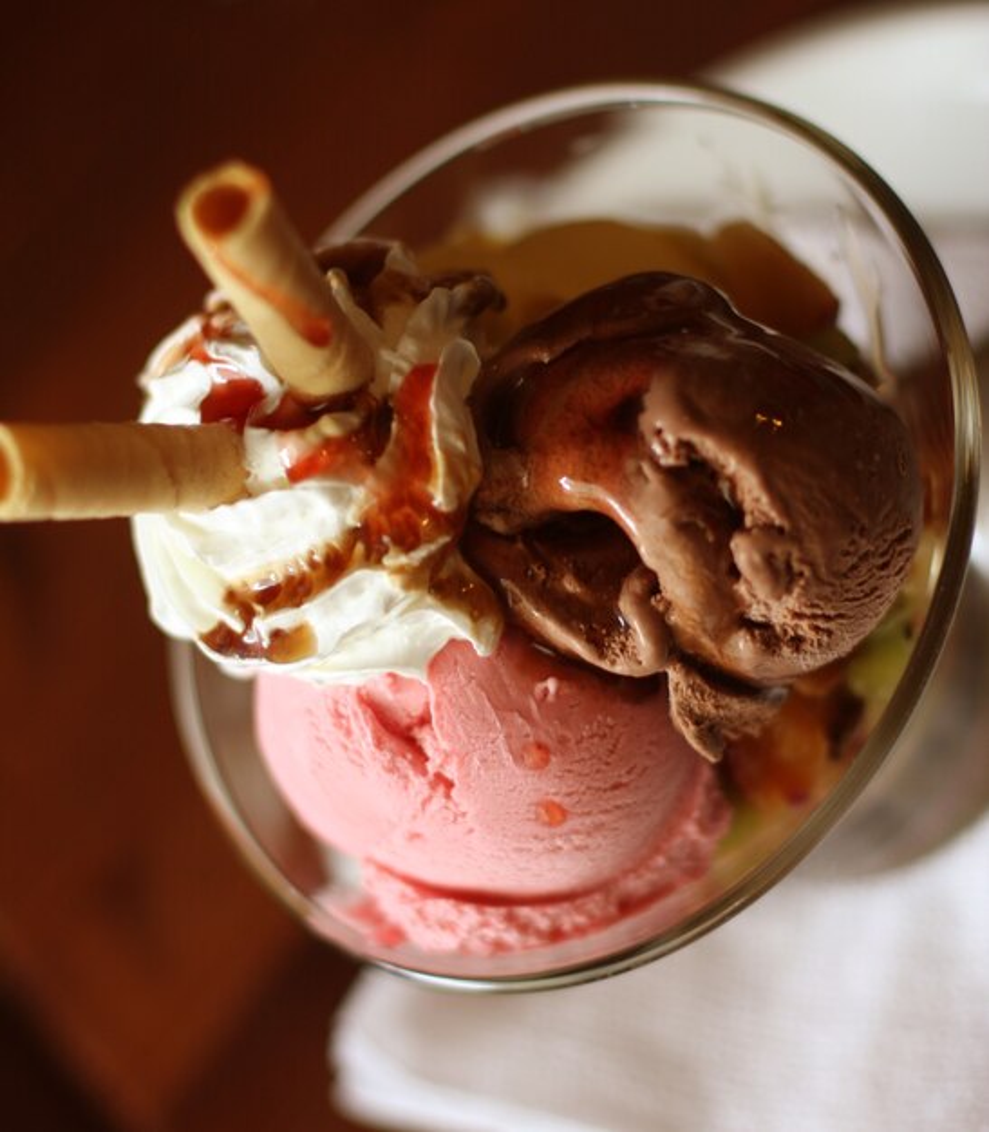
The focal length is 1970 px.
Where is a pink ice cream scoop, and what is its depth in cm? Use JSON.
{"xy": [494, 794], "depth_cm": 25.0}
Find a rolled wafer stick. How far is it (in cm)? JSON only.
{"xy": [272, 281], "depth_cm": 19.5}
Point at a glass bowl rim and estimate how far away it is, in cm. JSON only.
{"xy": [944, 581], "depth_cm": 23.8}
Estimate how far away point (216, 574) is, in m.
0.23
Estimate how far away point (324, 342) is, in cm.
20.9
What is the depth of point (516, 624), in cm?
23.9
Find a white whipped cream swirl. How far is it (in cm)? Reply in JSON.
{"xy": [320, 510], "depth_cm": 22.5}
